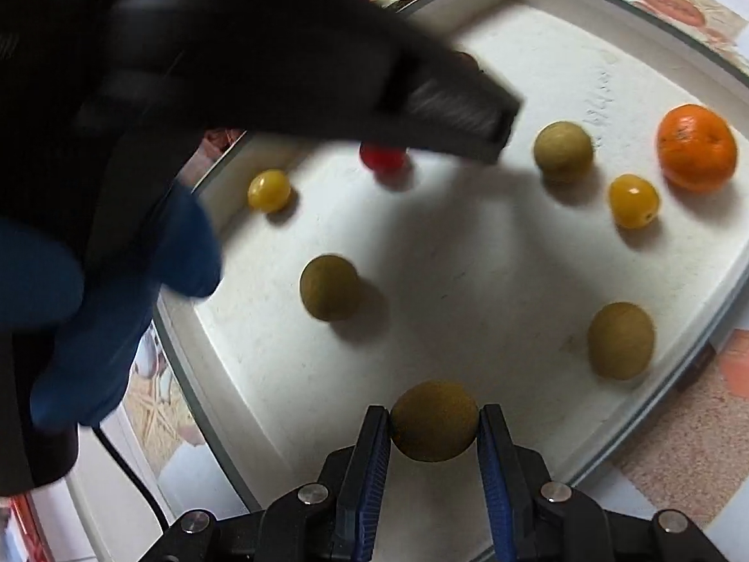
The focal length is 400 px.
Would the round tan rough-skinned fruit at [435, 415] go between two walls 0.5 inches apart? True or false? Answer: False
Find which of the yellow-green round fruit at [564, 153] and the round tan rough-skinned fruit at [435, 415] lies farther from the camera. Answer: The yellow-green round fruit
